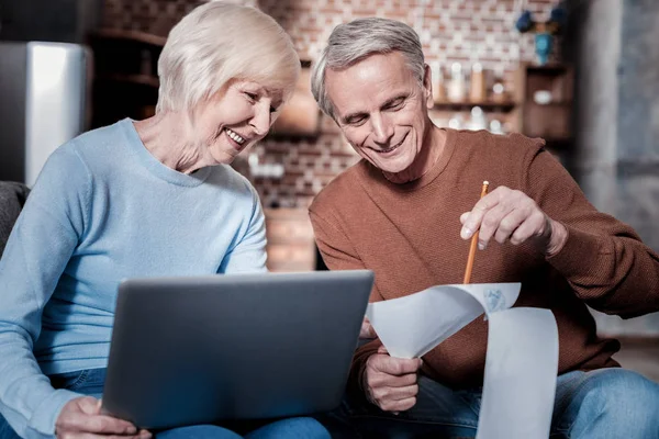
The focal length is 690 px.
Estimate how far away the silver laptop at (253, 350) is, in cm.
93.0
